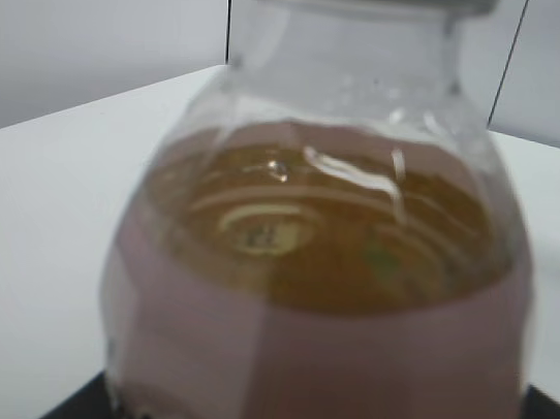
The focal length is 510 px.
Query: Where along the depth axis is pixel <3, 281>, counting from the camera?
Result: ~11.3 inches
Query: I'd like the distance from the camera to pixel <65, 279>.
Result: ~11.5 inches
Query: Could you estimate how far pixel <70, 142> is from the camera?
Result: ~17.5 inches
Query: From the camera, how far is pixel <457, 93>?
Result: ~23.8 inches
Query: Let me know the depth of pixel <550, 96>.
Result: ~21.7 inches
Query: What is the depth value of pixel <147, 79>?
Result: ~27.0 inches
